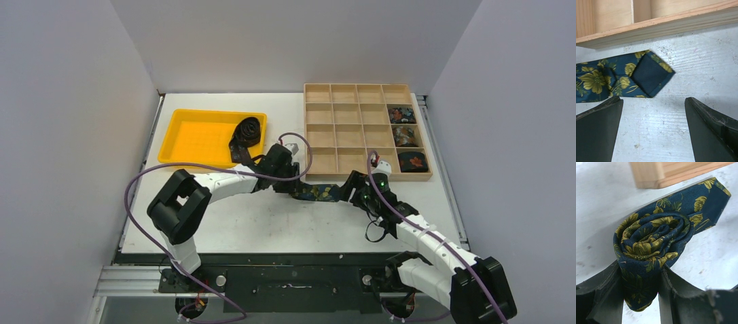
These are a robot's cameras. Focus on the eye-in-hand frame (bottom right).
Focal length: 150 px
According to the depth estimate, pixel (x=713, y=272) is 27.7 cm from the camera.
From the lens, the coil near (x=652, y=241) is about 12.1 cm away.
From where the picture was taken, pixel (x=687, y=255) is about 22.8 cm away.
